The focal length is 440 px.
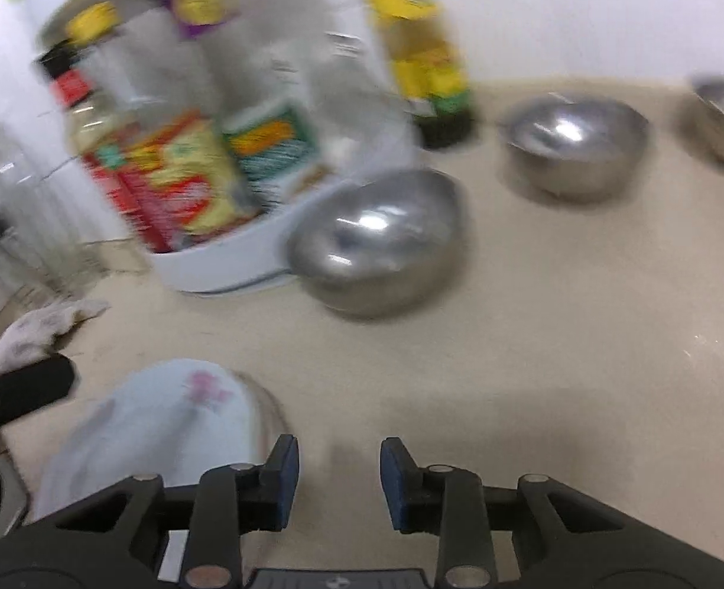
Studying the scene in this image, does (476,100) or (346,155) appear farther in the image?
(476,100)

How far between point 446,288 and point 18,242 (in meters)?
0.508

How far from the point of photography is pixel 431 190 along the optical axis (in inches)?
10.70

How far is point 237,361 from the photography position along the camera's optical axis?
29.4cm

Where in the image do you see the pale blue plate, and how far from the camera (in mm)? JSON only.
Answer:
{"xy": [168, 425], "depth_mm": 193}

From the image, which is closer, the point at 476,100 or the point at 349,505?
the point at 349,505

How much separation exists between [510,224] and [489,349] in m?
0.113

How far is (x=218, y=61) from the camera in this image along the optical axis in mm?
261

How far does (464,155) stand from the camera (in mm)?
398

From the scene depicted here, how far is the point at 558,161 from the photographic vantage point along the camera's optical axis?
24.6 cm

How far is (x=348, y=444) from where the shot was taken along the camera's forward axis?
0.697 ft

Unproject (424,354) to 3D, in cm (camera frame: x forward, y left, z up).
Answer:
(23.9, -3.4, -3.3)

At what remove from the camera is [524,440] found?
180 mm

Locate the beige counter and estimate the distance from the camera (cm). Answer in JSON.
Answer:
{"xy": [570, 348], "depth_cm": 20.7}

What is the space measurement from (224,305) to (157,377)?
0.477 feet

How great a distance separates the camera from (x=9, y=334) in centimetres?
40.7

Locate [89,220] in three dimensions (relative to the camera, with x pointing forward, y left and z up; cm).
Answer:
(48.7, 34.8, 10.6)

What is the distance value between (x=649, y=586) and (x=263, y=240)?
300 mm

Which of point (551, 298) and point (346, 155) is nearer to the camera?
point (551, 298)
